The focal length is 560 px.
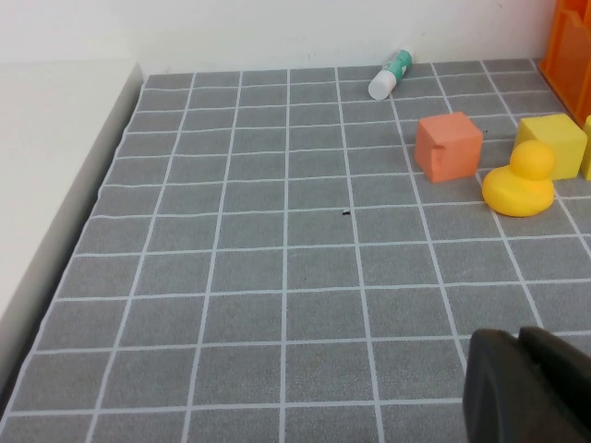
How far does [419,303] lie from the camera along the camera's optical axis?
330mm

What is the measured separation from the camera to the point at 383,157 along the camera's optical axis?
17.60 inches

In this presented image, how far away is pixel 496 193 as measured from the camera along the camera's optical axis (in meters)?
0.38

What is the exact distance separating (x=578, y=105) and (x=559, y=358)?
42.7 cm

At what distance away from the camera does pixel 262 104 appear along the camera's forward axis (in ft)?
1.72

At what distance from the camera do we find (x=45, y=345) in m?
0.32

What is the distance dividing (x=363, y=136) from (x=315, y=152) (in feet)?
0.15

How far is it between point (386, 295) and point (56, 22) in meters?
0.45

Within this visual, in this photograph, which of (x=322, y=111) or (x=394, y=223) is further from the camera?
(x=322, y=111)

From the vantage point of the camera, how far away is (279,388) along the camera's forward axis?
0.29m

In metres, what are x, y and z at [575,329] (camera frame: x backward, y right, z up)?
(-0.310, 0.156, -0.055)

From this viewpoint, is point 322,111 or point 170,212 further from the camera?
point 322,111

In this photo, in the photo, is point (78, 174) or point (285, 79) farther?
point (285, 79)

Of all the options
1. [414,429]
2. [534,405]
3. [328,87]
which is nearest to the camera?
[534,405]

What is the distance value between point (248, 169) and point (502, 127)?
0.21m

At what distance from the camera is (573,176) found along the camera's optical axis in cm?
40.9

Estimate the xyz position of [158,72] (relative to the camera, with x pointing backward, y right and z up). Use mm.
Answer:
(-595, -142, 166)

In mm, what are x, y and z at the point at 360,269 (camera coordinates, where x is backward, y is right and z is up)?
(-354, 44, -26)

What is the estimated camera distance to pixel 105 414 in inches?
11.33

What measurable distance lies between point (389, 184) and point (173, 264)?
170 millimetres

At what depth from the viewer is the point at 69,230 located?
0.41m

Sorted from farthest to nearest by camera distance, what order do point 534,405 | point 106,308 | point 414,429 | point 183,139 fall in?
point 183,139 > point 106,308 > point 414,429 > point 534,405

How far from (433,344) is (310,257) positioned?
0.323 feet
